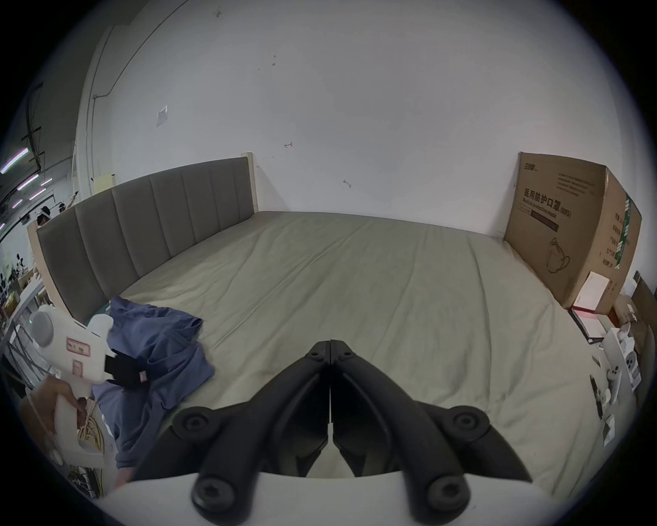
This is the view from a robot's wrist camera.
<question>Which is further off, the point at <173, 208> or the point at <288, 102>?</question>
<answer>point at <288, 102></answer>
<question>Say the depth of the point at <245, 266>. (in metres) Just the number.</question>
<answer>0.552</answer>
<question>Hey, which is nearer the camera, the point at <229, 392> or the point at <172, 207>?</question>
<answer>point at <229, 392></answer>
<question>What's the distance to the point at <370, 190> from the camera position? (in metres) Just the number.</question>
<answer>0.944</answer>
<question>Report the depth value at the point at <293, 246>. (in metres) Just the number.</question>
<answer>0.668</answer>
